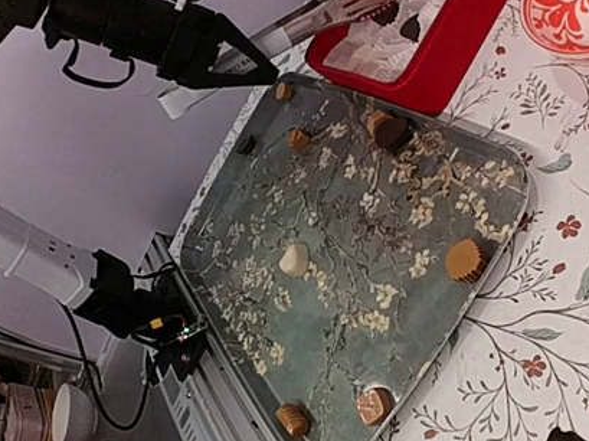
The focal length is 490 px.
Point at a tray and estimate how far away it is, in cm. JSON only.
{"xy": [365, 323], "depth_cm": 40.1}
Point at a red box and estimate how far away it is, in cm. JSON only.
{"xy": [422, 90], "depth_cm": 40.9}
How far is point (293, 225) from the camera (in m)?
0.52
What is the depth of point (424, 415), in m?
0.34
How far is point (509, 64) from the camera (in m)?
0.39
